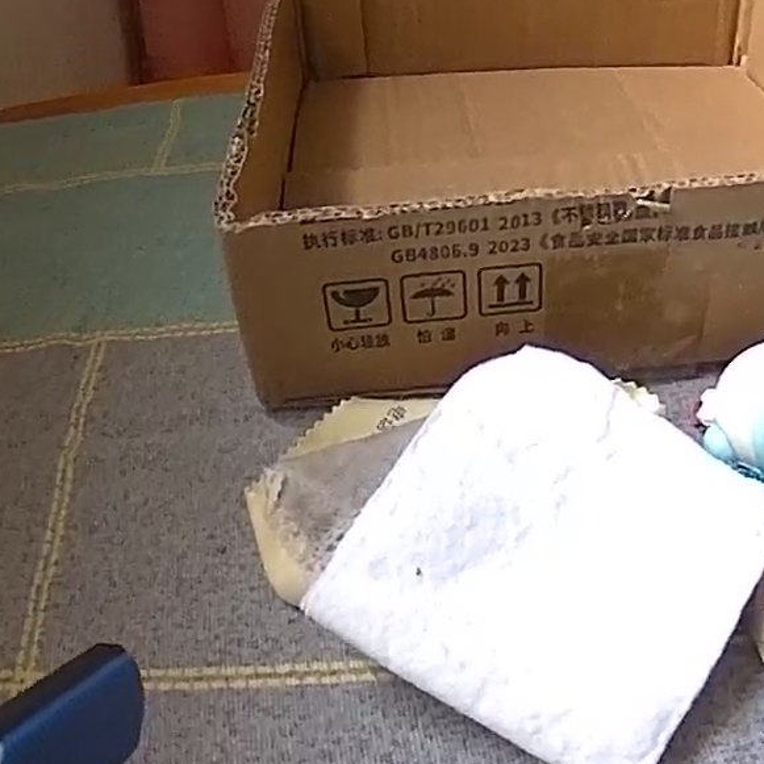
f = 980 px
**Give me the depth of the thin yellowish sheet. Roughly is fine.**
276 mm.

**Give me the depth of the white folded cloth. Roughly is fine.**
262 mm.

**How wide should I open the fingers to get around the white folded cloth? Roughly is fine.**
102 mm.

